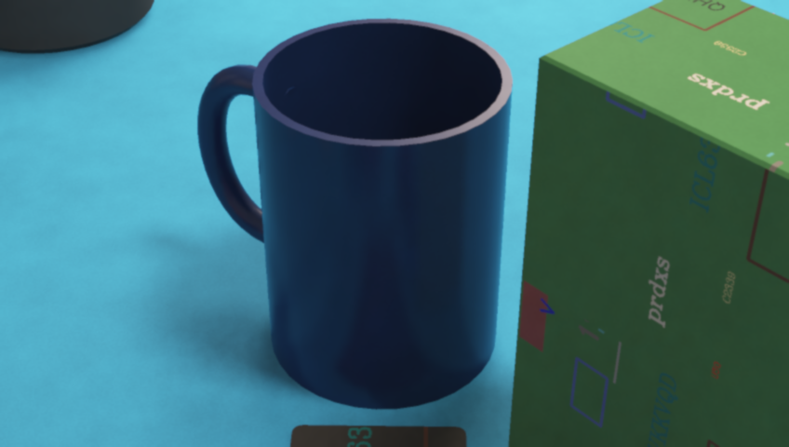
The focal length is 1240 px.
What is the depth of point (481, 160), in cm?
35.2
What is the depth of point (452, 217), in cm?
35.5
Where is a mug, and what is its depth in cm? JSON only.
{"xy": [371, 210], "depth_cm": 34.7}
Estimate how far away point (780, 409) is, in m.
0.261
